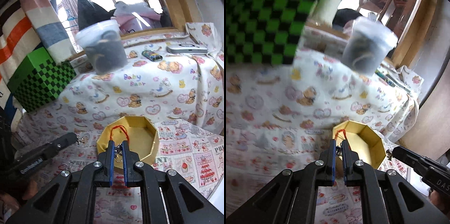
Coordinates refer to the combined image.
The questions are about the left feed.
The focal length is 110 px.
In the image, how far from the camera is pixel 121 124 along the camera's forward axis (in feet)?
0.826

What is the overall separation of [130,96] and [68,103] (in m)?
0.154

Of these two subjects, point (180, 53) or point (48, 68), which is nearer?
point (180, 53)

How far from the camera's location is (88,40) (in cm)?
16.3

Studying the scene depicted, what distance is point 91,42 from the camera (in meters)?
0.165

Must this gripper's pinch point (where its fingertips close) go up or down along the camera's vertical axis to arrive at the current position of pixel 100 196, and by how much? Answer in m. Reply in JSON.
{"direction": "down", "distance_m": 0.117}

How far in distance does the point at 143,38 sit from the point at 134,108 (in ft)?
0.619

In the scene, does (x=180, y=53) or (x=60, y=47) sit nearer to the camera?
(x=180, y=53)

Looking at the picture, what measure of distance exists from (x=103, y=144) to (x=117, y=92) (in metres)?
0.119

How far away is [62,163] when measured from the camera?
0.248 metres

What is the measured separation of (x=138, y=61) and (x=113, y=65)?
0.173 ft

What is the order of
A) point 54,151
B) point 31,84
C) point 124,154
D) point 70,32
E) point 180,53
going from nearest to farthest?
point 124,154, point 54,151, point 180,53, point 31,84, point 70,32

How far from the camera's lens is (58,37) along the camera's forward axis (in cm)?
18.5

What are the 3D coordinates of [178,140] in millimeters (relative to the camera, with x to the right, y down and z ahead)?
(140, 59, 187)

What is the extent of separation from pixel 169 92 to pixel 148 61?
7.2 centimetres

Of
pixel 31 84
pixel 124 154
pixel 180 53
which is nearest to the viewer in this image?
pixel 124 154

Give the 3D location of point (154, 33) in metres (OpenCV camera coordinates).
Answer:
(0.115, -0.221, 0.219)

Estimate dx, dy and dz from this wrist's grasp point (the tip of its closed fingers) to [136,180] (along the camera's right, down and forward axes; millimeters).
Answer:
(8, 7, -65)

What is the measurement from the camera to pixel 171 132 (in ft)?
0.685

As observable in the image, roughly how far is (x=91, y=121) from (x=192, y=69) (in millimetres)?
270

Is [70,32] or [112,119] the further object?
[70,32]

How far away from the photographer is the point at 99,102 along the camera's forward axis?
0.238m

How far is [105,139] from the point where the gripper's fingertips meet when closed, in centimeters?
11.4

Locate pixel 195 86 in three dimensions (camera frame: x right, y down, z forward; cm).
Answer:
(17.2, -5.6, 16.5)

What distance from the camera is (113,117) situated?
0.261 m

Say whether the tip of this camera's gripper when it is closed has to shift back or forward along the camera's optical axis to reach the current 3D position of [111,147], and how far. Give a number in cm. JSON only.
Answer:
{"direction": "back", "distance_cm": 2.5}

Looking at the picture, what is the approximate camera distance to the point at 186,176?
0.409ft
